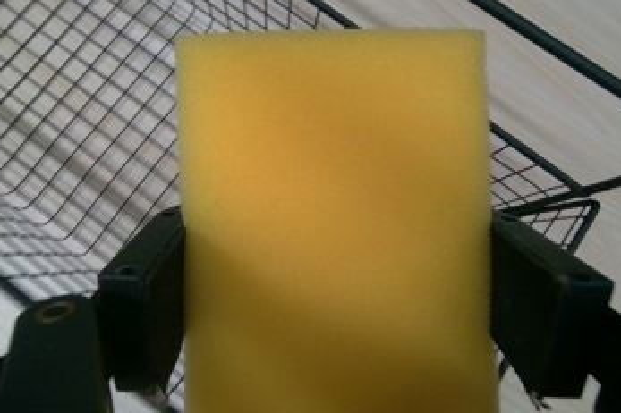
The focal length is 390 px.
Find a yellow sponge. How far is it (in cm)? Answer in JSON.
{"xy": [333, 131], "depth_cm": 8.0}
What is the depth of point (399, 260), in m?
0.08
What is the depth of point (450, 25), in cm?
23.1
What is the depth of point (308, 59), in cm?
7.9
